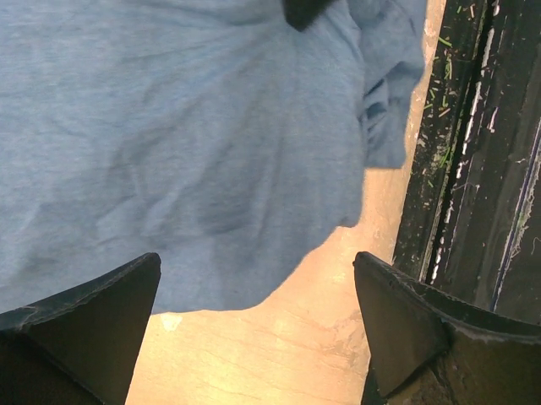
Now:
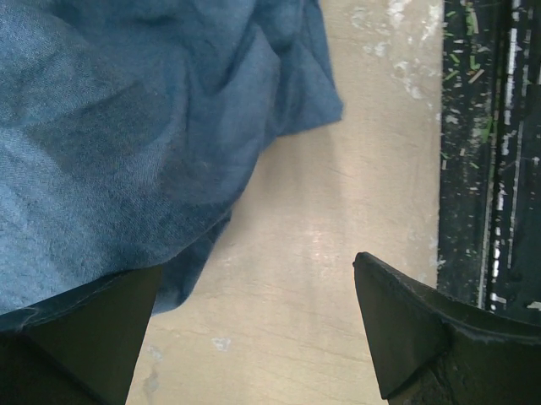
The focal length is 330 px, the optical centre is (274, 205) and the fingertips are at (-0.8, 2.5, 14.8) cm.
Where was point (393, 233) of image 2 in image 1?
[362, 228]
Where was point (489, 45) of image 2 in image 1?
[457, 91]
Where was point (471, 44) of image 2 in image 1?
[445, 86]
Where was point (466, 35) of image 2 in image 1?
[443, 78]
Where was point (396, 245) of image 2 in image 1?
[362, 241]
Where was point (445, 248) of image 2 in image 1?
[397, 251]
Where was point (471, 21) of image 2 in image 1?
[448, 69]
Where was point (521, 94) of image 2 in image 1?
[476, 133]
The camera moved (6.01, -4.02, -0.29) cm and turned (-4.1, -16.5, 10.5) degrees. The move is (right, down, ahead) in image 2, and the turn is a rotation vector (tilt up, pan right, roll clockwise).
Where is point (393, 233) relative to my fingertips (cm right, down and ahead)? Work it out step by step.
In image 1: (362, 228)
Lens distortion: small
Corrected for the turn = (362, 228) rotated by (4.1, 16.5, -10.5) degrees = (476, 178)
Disparity in x = 476 − 393 = 83 px
Pixels from centre = 476 − 274 = 202 px
Depth = (focal length × move right − pixels from centre × move ahead) / disparity = (330 × 6.01 − 202 × (-0.29)) / 83 = (1983.3 − (-58.58)) / 83 = 2041.88 / 83 = 24.6 cm
Right of the camera = (x − centre x) × depth / focal length = (393 − 274) × 24.6 / 330 = 8.9 cm
Down from the camera = (y − centre y) × depth / focal length = (233 − 205) × 24.6 / 330 = 2.1 cm
From the fingertips = (right, down, depth) − fingertips = (8.9, 2.1, 24.6) − (-0.8, 2.5, 14.8) = (9.7, -0.4, 9.8) cm
Would the fingertips close on that exact spot? no
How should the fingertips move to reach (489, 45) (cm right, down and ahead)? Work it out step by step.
In image 1: (457, 91)
Lens distortion: small
Corrected for the turn = (457, 91) rotated by (4.1, 16.5, -10.5) degrees = (584, -18)
Disparity in x = 584 − 489 = 95 px
Pixels from centre = 584 − 274 = 310 px
Depth = (focal length × move right − pixels from centre × move ahead) / disparity = (330 × 6.01 − 310 × (-0.29)) / 95 = (1983.3 − (-89.9)) / 95 = 2073.2 / 95 = 21.8 cm
Right of the camera ≈ 14.4 cm
Down from the camera ≈ -10.8 cm
From the fingertips = (right, down, depth) − fingertips = (14.4, -10.8, 21.8) − (-0.8, 2.5, 14.8) = (15.2, -13.3, 7.0) cm
Would the fingertips close on that exact spot? no
